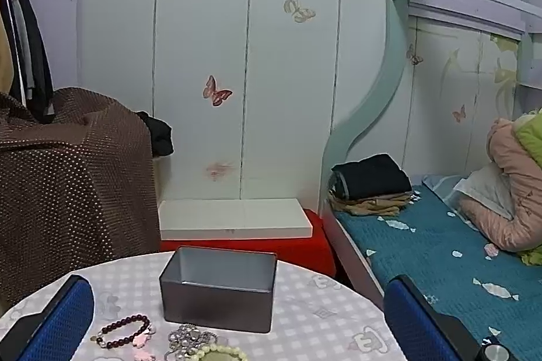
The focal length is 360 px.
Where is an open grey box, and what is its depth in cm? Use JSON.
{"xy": [218, 291], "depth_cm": 41.7}
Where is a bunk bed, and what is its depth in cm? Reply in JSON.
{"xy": [502, 264], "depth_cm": 99.1}
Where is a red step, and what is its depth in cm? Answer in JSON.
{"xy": [303, 252], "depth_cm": 137.1}
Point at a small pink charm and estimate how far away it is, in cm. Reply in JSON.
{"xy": [146, 356], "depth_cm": 37.8}
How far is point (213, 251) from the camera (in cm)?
50.0
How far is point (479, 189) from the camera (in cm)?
125.6
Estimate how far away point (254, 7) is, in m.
1.399
